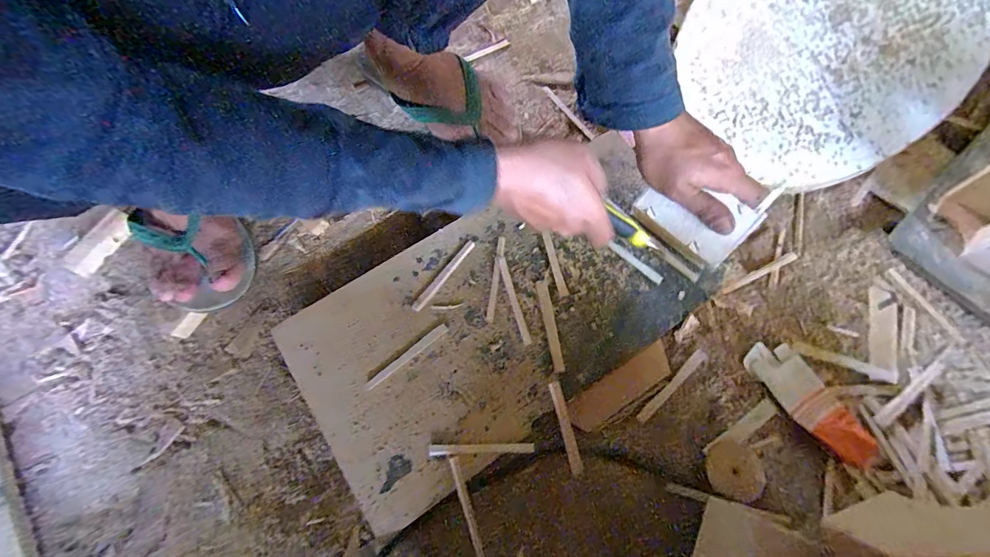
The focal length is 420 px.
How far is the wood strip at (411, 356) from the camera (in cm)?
39.9
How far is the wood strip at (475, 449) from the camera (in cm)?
36.9
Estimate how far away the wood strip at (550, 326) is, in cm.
41.2
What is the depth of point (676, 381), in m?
0.398
